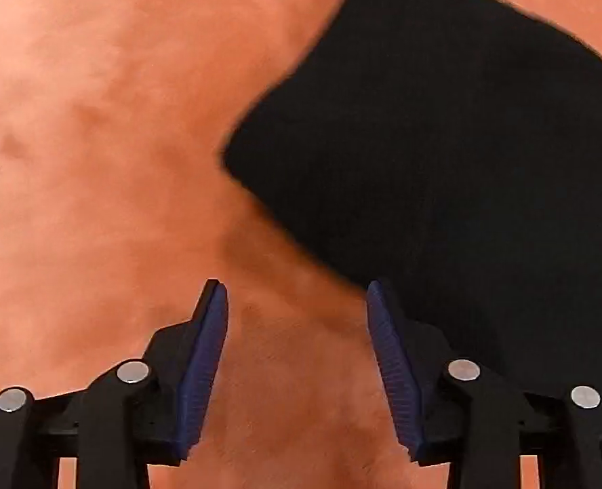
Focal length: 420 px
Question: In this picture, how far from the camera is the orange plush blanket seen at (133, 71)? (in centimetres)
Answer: 17.3

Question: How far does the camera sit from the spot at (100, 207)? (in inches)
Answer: 6.3

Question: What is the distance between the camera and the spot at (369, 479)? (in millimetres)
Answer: 154

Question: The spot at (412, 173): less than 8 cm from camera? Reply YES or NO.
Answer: NO

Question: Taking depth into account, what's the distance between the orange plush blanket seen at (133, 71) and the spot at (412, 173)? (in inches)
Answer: 5.3

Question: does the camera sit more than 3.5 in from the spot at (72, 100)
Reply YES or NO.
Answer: YES

